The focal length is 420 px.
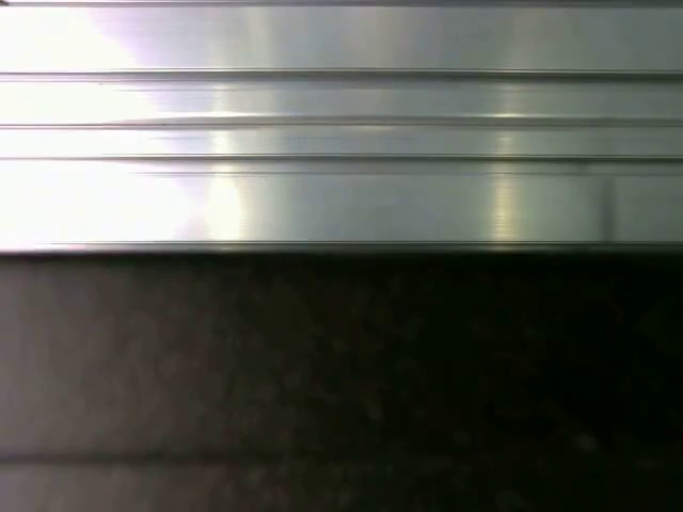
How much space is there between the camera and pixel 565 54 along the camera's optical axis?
19.5 centimetres

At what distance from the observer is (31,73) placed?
200 mm

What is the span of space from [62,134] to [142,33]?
0.062m

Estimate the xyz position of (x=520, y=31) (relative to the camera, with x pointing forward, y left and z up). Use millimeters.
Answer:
(195, -84, 108)

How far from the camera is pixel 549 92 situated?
0.644 feet

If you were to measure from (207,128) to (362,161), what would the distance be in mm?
76

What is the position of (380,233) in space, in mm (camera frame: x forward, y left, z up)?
(201, -19, 14)

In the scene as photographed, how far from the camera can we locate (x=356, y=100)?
7.90 inches

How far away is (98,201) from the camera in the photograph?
20.2 centimetres

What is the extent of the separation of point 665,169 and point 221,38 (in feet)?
0.721

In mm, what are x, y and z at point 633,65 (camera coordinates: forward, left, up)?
(194, -136, 91)

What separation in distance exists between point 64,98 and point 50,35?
0.100ft

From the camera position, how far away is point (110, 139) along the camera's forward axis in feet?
0.658

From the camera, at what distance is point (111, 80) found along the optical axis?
20.1 centimetres

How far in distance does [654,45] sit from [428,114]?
4.20 inches

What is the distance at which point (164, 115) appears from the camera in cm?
20.2

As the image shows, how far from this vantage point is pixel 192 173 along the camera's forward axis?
0.664ft
